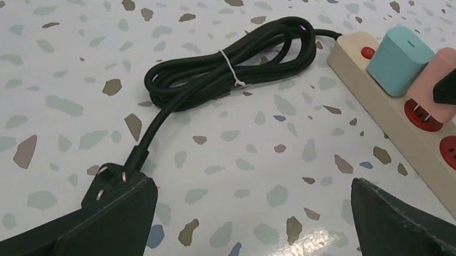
What gripper opening do I need for the teal plug located at (x=402, y=56)? (Unit: centimetres) -> 3.9
How far from the camera would you say the pink plug located at (x=448, y=58) is? (Unit: centimetres) -> 25.0
How far into the scene is the teal plug located at (x=402, y=56), counting from the camera? (Unit: centimetres) -> 27.0
